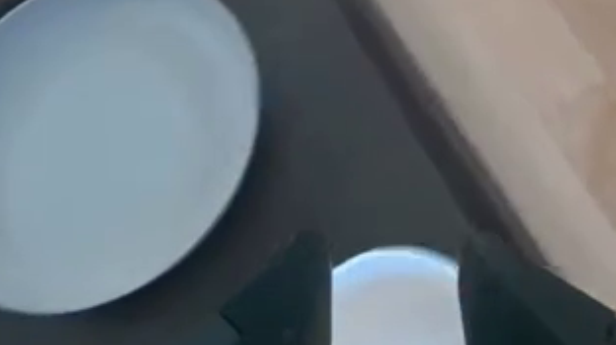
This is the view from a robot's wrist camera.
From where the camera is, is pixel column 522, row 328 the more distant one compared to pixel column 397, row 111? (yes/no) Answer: No
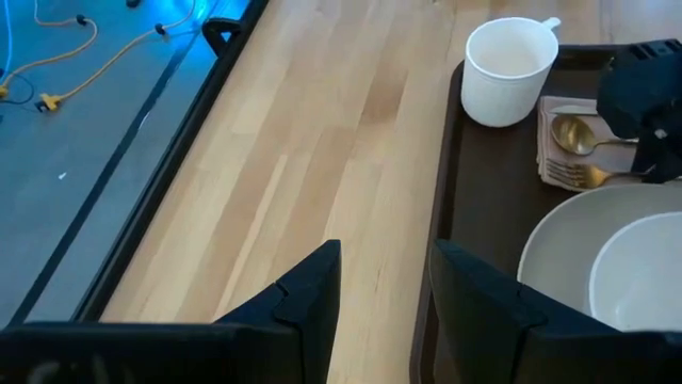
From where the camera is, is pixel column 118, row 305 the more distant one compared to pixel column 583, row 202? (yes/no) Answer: Yes
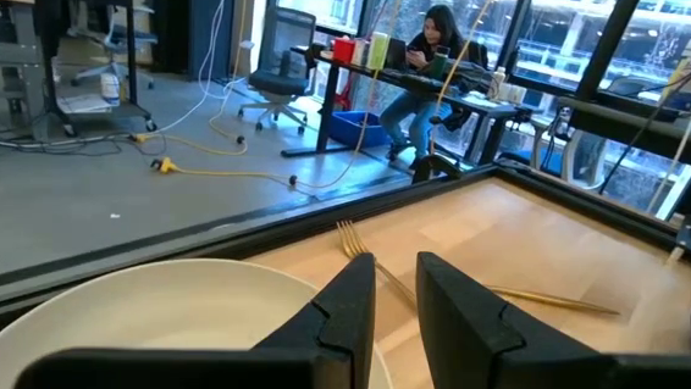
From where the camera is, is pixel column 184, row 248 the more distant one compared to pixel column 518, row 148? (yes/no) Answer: No
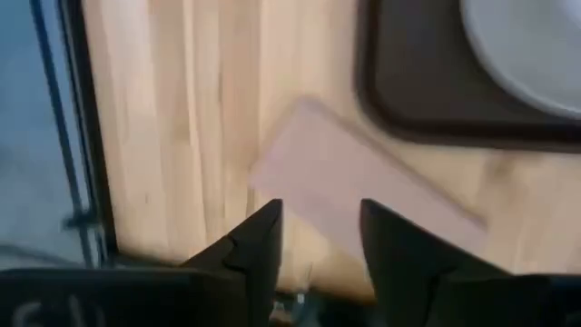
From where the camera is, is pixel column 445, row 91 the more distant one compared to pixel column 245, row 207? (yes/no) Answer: No
